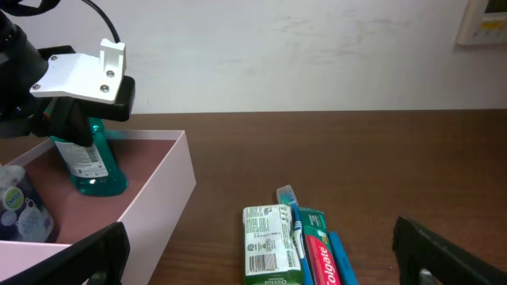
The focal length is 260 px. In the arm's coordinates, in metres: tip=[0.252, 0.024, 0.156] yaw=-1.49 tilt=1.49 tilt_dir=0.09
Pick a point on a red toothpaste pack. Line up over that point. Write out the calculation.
Red toothpaste pack: at (325, 271)
Spot straight below the gripper: below the image
Offset right in the image ≈ 0.061 m
Offset up in the image ≈ 0.085 m
Image right, in the arm's axes = (cos(yaw), sin(yaw)) = (cos(-1.49), sin(-1.49)) = (0.081, -0.997)
Image up, in the arm's axes = (-sin(yaw), cos(yaw)) = (0.997, 0.081)
Move = offset right · image right + offset up · image up = 0.061 · (0.081, -0.997) + 0.085 · (0.997, 0.081) = (0.090, -0.054) m
Goal = tip + move = (0.252, 0.024) + (0.090, -0.054) = (0.342, -0.030) m
Distance to move = √(0.090² + (-0.054)²) = 0.105 m
Lined up before moving (within 0.02 m)? 0.105 ≥ 0.02, so no
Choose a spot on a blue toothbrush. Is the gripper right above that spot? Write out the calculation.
Blue toothbrush: at (286, 195)
Spot straight below the gripper: below the image
Offset right in the image ≈ 0.036 m
Offset up in the image ≈ 0.201 m
Image right, in the arm's axes = (cos(yaw), sin(yaw)) = (cos(-1.49), sin(-1.49)) = (0.081, -0.997)
Image up, in the arm's axes = (-sin(yaw), cos(yaw)) = (0.997, 0.081)
Move = offset right · image right + offset up · image up = 0.036 · (0.081, -0.997) + 0.201 · (0.997, 0.081) = (0.203, -0.020) m
Goal = tip + move = (0.252, 0.024) + (0.203, -0.020) = (0.455, 0.004) m
Distance to move = √(0.203² + (-0.020)²) = 0.204 m
Lined up (within 0.02 m)? 0.204 ≥ 0.02, so no
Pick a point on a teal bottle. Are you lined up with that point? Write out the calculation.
Teal bottle: at (97, 177)
Spot straight below the gripper: below the image
Offset right in the image ≈ -0.225 m
Offset up in the image ≈ 0.220 m
Image right, in the arm's axes = (cos(yaw), sin(yaw)) = (cos(-1.49), sin(-1.49)) = (0.081, -0.997)
Image up, in the arm's axes = (-sin(yaw), cos(yaw)) = (0.997, 0.081)
Move = offset right · image right + offset up · image up = -0.225 · (0.081, -0.997) + 0.220 · (0.997, 0.081) = (0.201, 0.242) m
Goal = tip + move = (0.252, 0.024) + (0.201, 0.242) = (0.453, 0.266) m
Distance to move = √(0.201² + 0.242²) = 0.315 m
Lined up (within 0.02 m)? 0.315 ≥ 0.02, so no
